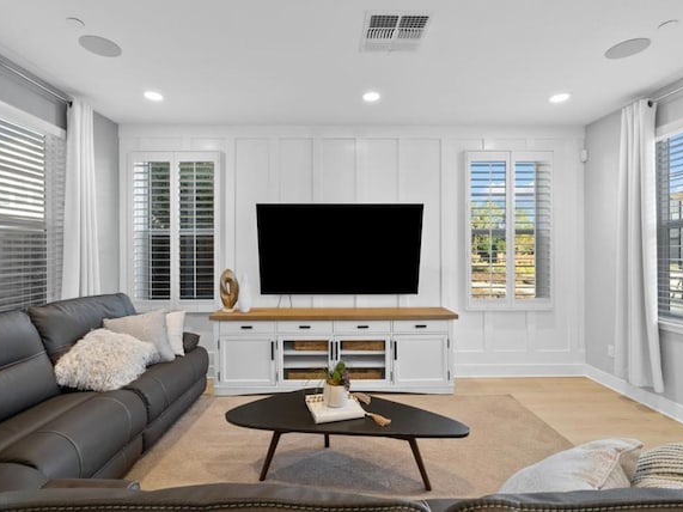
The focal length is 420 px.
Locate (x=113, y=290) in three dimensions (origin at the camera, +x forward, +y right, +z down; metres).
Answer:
(4.34, -2.36, 0.35)

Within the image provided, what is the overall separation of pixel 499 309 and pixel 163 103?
3883 mm

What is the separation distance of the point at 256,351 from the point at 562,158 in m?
3.75

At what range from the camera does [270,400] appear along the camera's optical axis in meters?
2.63

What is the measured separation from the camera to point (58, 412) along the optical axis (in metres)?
2.17

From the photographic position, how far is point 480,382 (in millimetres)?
4395

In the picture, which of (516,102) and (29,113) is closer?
(29,113)

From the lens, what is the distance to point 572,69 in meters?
3.20

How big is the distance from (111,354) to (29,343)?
0.45 metres

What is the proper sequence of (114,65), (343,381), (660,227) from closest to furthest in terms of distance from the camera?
1. (343,381)
2. (114,65)
3. (660,227)

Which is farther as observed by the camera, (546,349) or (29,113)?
(546,349)

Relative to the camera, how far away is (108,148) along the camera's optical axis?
4.26 metres

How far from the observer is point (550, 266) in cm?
456

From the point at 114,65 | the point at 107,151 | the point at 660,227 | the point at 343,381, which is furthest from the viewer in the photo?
the point at 107,151

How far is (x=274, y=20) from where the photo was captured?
2499mm

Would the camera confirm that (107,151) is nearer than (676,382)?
No

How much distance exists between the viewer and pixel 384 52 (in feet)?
9.40

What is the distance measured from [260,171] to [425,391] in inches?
109

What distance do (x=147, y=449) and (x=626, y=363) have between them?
3.96 meters

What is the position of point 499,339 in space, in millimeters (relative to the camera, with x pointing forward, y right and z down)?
(4576, 1685, 889)

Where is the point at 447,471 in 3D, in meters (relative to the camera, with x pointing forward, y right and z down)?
(2.53, 0.63, 1.28)

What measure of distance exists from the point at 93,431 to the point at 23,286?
179 centimetres

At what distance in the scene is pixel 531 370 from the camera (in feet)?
15.0
